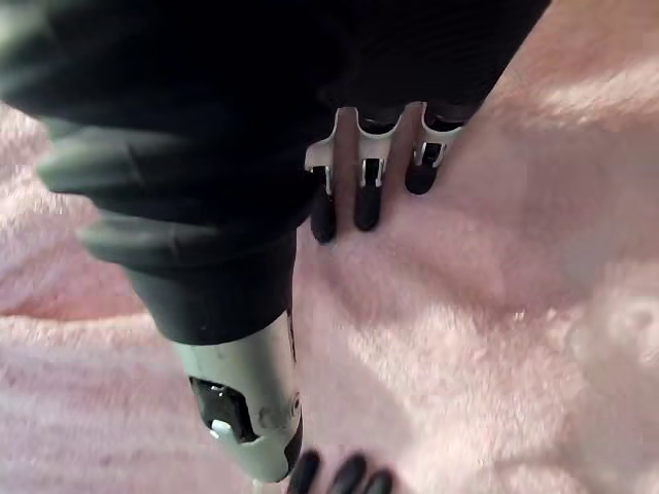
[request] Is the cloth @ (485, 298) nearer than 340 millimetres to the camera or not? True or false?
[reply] true
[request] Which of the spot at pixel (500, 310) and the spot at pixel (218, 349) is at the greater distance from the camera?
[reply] spot at pixel (500, 310)
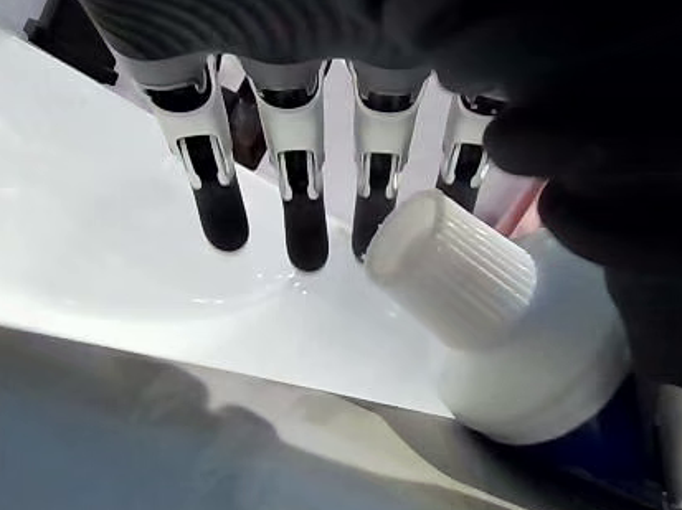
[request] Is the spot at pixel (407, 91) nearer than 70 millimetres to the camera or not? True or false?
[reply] false
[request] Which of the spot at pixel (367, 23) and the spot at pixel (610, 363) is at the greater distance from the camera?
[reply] spot at pixel (610, 363)
